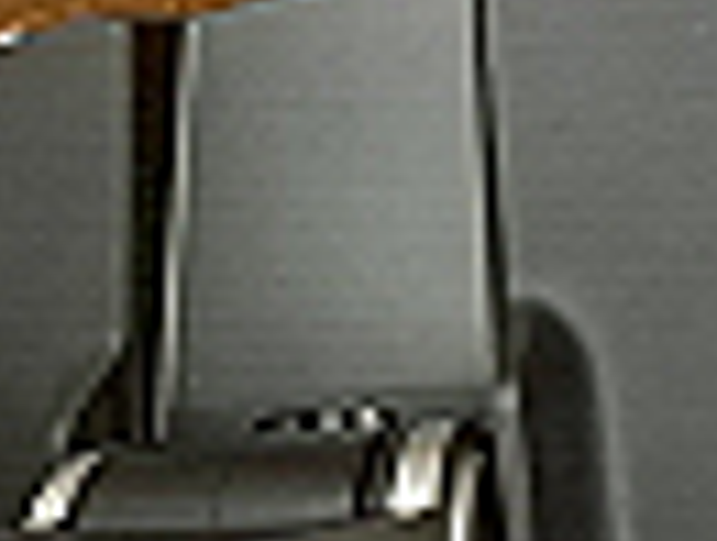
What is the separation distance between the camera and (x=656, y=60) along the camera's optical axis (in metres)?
0.420

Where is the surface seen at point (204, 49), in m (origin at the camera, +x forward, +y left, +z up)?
(0.549, 0.083, 0.119)

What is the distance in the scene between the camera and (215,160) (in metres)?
0.529

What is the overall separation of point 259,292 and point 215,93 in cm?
11.5

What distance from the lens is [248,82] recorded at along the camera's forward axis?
0.532 meters

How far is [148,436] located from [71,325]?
73 mm

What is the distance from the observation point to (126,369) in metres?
0.491

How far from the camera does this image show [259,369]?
489mm

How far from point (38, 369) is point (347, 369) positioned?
0.537ft

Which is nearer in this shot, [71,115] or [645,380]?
[645,380]

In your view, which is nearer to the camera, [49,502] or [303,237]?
[49,502]

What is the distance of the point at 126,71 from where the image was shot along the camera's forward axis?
1.732 feet

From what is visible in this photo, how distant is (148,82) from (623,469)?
31.6 cm

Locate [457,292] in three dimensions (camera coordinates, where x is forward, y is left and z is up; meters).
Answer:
(0.462, -0.046, -0.011)

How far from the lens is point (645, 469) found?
0.382 meters

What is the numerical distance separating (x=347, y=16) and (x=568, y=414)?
0.241 m

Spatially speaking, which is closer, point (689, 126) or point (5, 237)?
point (689, 126)

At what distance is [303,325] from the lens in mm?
486

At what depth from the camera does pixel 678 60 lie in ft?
1.368

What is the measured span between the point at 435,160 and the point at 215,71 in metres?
0.139

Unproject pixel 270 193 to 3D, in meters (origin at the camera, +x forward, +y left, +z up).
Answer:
(0.513, 0.045, 0.039)
